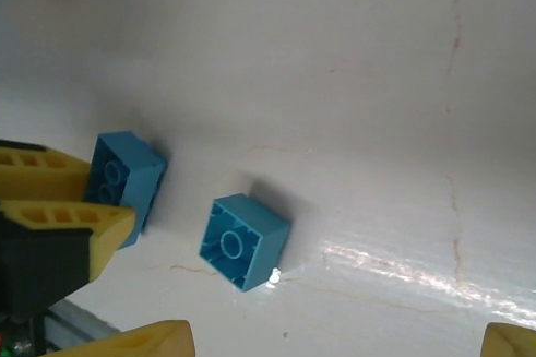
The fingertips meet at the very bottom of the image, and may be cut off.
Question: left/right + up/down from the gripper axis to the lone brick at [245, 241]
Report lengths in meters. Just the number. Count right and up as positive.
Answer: -0.041, -0.034

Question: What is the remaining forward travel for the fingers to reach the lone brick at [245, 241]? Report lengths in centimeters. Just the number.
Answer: 9.1

